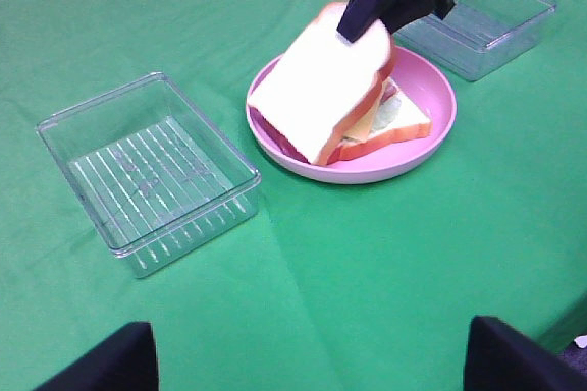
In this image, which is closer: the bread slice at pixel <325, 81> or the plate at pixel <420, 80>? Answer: The bread slice, it seems.
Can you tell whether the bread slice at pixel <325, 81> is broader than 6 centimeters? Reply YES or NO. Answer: YES
